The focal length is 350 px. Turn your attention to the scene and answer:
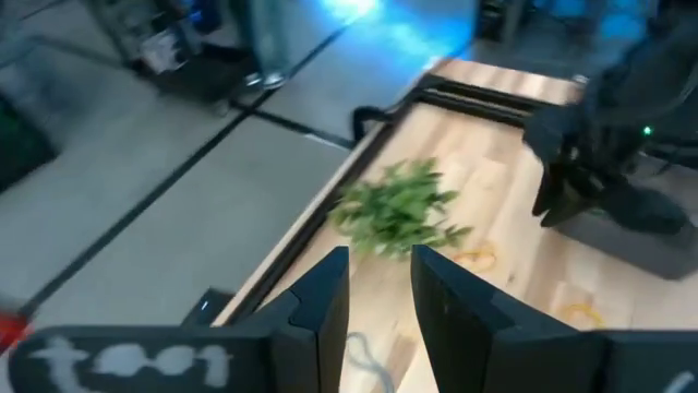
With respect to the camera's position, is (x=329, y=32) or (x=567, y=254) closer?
(x=567, y=254)

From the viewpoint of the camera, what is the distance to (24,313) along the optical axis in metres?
1.552

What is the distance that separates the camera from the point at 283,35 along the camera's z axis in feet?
7.834

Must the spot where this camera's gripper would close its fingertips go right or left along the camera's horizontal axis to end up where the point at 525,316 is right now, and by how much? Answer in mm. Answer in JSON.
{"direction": "right", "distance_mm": 22}

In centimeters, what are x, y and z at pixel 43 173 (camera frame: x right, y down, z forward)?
(-189.7, -16.7, 215.2)

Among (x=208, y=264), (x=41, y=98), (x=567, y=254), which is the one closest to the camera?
(x=567, y=254)

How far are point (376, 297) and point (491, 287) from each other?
454 millimetres

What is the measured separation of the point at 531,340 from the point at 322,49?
115.29 inches

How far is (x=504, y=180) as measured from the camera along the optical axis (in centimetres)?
62.1

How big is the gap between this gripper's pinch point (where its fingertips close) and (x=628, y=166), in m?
0.337

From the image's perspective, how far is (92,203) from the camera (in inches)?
76.28

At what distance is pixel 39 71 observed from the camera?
255.8 cm

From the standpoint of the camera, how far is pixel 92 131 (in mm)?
2367

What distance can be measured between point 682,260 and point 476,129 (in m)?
0.386

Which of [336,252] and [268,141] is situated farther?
[268,141]

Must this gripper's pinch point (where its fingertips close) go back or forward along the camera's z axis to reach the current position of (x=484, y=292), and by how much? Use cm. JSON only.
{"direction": "back", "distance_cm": 3.6}

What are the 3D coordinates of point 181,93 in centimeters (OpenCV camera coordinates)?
(-122.0, -76.9, 252.8)

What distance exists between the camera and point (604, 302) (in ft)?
1.544

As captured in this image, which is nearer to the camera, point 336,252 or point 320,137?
point 336,252

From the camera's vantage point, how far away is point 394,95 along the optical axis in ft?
7.395

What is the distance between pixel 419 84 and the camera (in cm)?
79.4

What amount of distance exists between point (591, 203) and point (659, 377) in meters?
0.355

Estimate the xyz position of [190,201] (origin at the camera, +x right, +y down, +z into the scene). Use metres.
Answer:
(-0.850, 0.006, 1.862)

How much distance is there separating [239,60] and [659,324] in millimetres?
2453

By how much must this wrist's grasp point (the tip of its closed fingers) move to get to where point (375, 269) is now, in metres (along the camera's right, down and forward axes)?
(0.028, 0.086, 0.433)

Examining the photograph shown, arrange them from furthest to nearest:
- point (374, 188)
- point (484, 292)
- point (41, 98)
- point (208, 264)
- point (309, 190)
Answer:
point (41, 98), point (309, 190), point (208, 264), point (374, 188), point (484, 292)
